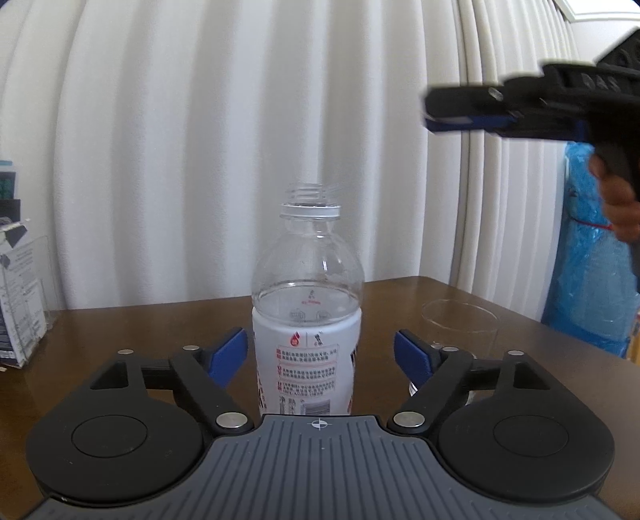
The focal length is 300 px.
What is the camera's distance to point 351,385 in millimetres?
174

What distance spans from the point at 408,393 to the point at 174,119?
50.5 cm

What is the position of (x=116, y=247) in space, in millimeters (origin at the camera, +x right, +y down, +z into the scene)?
(-330, -32, 408)

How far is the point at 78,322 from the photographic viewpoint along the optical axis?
1.069 ft

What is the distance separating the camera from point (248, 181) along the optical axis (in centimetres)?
49.1

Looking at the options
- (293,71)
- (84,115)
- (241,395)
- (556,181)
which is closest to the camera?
(241,395)

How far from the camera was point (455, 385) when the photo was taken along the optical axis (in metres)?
0.07

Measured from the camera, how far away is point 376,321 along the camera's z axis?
0.43m

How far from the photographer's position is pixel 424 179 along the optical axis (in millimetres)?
613

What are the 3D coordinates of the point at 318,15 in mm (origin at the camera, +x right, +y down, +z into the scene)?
(-2, -507, 445)

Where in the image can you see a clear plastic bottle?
(307, 304)

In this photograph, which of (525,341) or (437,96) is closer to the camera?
(437,96)

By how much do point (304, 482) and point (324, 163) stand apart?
56.5cm

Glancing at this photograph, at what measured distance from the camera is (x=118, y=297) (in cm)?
42.4

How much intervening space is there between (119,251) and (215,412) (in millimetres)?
464

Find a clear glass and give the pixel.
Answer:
(460,332)

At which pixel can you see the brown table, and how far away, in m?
[140, 340], 0.320 m

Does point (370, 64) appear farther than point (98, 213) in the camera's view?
Yes

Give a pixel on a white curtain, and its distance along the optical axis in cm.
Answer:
(240, 140), 46.2 cm

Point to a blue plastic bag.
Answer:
(592, 272)

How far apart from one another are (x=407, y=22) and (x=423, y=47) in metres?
0.07

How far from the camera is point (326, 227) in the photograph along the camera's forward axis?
0.15 metres
